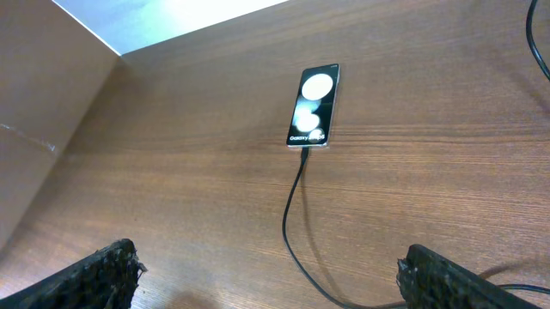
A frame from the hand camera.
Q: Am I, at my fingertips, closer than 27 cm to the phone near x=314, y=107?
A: No.
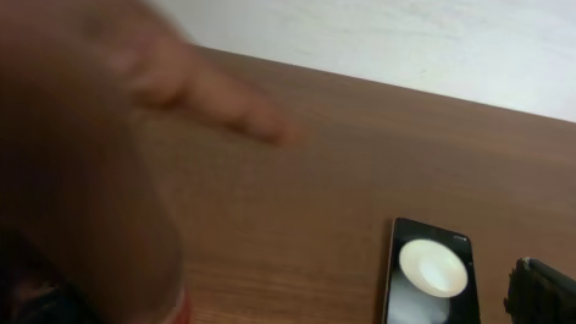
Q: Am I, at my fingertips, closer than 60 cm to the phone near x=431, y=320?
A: Yes.
